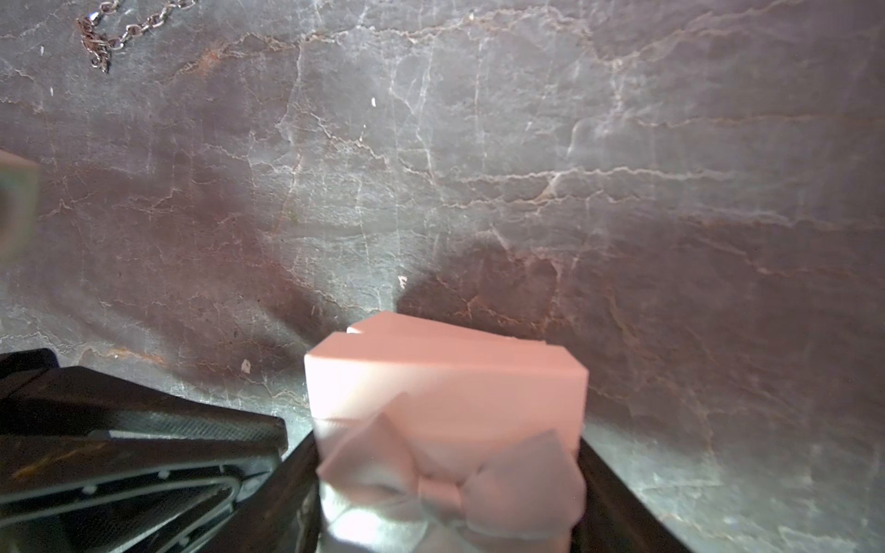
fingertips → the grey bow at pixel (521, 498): 3.2 centimeters.
